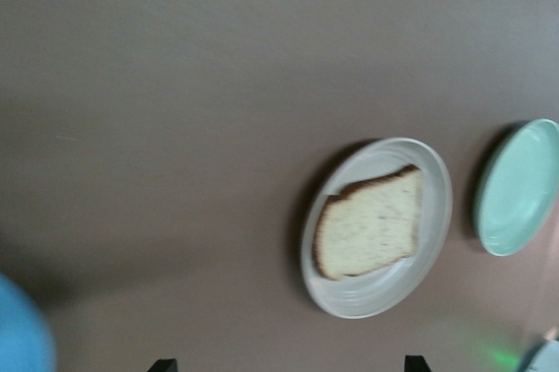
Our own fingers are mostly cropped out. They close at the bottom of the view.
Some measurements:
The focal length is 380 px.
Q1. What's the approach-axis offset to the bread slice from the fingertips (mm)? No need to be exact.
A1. 226 mm.

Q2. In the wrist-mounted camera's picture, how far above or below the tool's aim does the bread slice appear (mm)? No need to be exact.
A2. Up: 38 mm.

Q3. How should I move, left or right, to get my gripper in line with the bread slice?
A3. Right.

